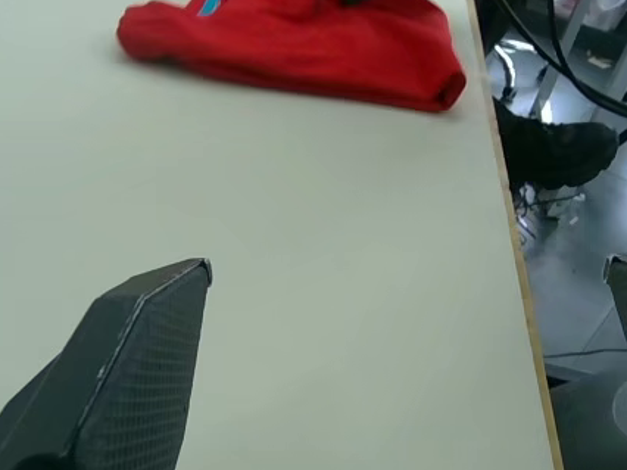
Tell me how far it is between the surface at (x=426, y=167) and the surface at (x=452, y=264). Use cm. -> 8.6 centimeters
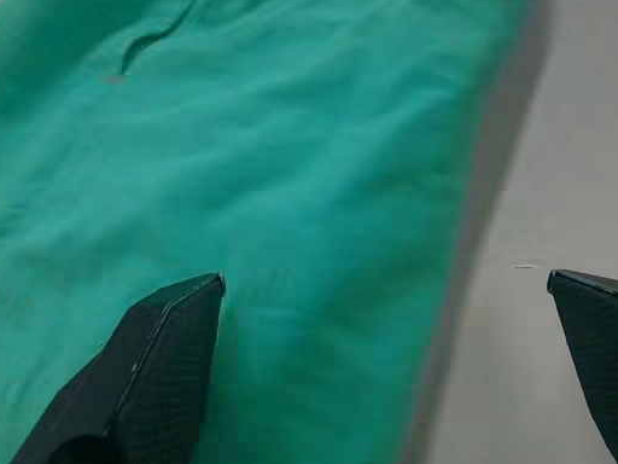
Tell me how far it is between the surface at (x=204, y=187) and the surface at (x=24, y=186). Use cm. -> 5.7 centimeters
